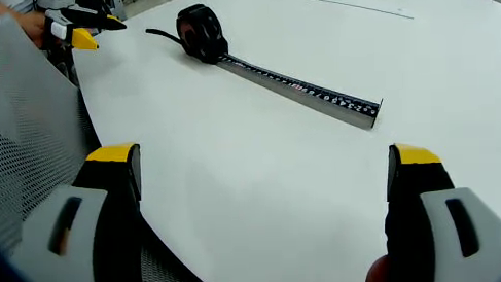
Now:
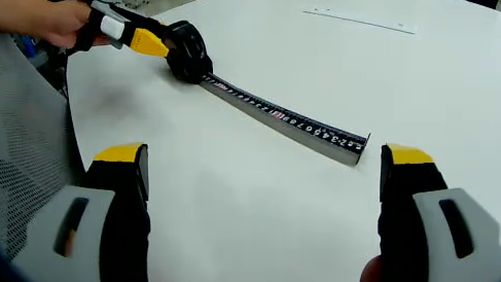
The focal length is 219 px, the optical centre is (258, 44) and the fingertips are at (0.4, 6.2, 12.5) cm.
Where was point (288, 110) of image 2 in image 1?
[306, 83]
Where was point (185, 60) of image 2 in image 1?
[202, 41]
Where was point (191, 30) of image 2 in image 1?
[208, 12]
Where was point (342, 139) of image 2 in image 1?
[357, 105]
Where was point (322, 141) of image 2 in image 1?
[338, 108]
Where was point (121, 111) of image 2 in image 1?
[138, 92]
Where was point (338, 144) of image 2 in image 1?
[354, 109]
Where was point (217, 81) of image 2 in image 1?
[234, 61]
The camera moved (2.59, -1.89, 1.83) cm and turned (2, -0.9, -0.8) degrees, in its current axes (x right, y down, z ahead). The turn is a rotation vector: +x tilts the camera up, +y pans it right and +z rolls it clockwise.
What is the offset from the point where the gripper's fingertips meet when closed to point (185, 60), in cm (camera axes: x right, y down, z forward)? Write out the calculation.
In image 1: (202, 41)
Lens distortion: small
Corrected for the turn = (202, 41) rotated by (-2, 0.9, 0.8) degrees = (206, 48)
Shift in x = 206 - 185 = 21 px
Pixels from centre = 206 - 258 = -52 px
Depth = (focal length * move right - pixels from centre * move ahead) / shift = (219 * 2.59 - (-52) * 1.83) / 21 = (567.21 - (-95.16)) / 21 = 662.37 / 21 = 31.5 cm
Right of the camera ≈ -10.9 cm
Down from the camera ≈ 2.3 cm
Offset = (right, down, depth) - fingertips = (-10.9, 2.3, 31.5) - (0.4, 6.2, 12.5) = (-11.3, -3.9, 19.0) cm
Would the fingertips close on that exact spot? no
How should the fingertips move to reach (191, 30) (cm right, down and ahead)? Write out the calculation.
In image 1: (208, 12)
Lens distortion: small
Corrected for the turn = (208, 12) rotated by (-2, 0.9, 0.8) degrees = (212, 19)
Shift in x = 212 - 191 = 21 px
Pixels from centre = 212 - 258 = -46 px
Depth = (focal length * move right - pixels from centre * move ahead) / shift = (219 * 2.59 - (-46) * 1.83) / 21 = (567.21 - (-84.18)) / 21 = 651.39 / 21 = 31.0 cm
Right of the camera ≈ -9.7 cm
Down from the camera ≈ -2.1 cm
Offset = (right, down, depth) - fingertips = (-9.7, -2.1, 31.0) - (0.4, 6.2, 12.5) = (-10.1, -8.3, 18.5) cm
Would the fingertips close on that exact spot? no
